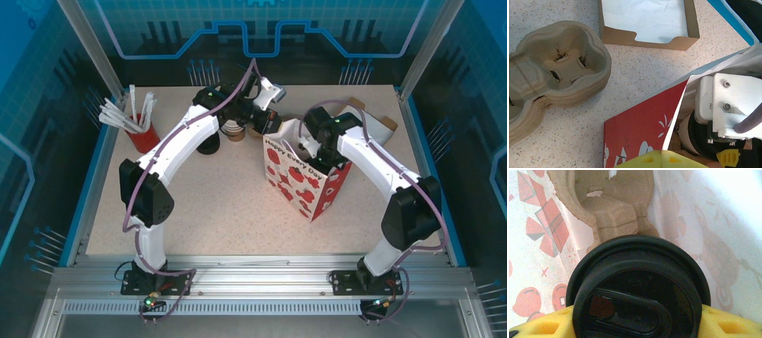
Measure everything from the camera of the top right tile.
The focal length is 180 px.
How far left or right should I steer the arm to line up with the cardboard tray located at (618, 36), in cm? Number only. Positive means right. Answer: -8.3
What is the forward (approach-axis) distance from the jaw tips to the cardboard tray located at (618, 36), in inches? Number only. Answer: 11.5
